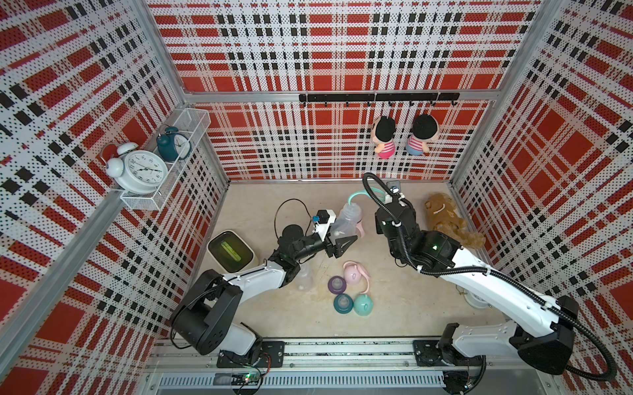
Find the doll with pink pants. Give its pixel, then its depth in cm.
(384, 127), 95.2 cm
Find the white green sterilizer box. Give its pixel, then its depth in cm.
(232, 254), 91.8 cm
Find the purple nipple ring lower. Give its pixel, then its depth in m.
(336, 284), 0.879 m
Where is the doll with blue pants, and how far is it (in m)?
(425, 126), 0.939 m
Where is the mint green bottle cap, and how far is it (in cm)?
(362, 304), 81.0 cm
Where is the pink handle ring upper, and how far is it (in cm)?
(364, 270), 92.0 cm
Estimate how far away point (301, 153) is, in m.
1.17
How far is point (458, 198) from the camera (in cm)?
122.8
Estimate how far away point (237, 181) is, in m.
1.28
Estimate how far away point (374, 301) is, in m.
0.84
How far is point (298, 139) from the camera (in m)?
1.10
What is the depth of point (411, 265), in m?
0.48
